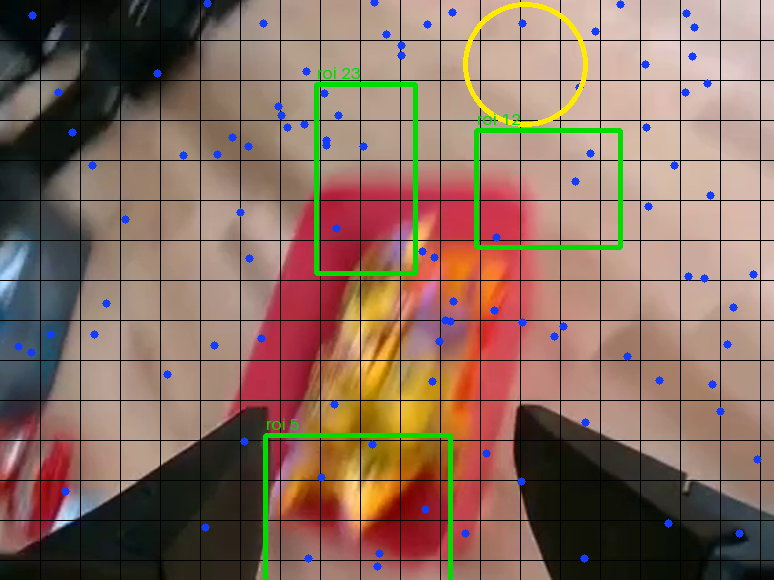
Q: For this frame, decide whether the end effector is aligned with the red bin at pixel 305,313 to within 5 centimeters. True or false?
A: False.
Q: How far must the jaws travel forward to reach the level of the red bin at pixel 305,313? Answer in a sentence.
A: In the pointing direction, the distance still to close between the jaws and the red bin at pixel 305,313 is 22.9 centimeters.
